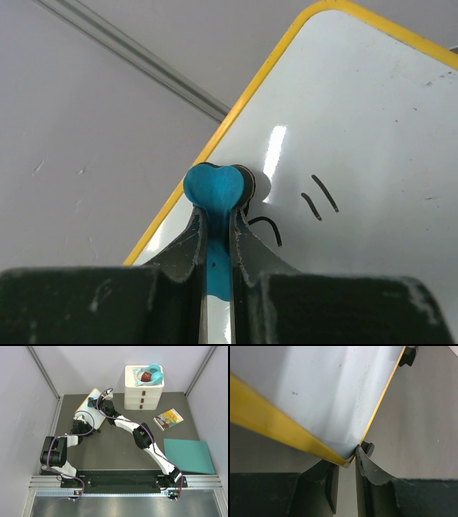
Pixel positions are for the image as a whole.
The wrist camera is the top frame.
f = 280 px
(1) distance from the curved stroke at (276, 229) to the blue heart-shaped eraser at (213, 188)?
Solution: The distance is about 45 millimeters.
(2) distance from the whiteboard at (372, 130) to the spot at (407, 171)?
Solution: The distance is about 25 millimeters.
(3) distance from the spot at (150, 177) to the spot at (195, 101)?
Solution: The distance is about 166 millimeters.
(4) distance from the spot at (126, 168) to the spot at (198, 27)?
Solution: The distance is about 261 millimeters.
(5) distance from the spot at (83, 29) to the spot at (0, 218)?
Solution: The distance is about 314 millimeters.
(6) is the spot at (198, 27) nearer to camera compared to the curved stroke at (276, 229)
Answer yes or no.
Solution: No
(7) Out of the spot at (83, 29) and the whiteboard at (372, 130), which one is the farther away?
Solution: Looks like the spot at (83, 29).
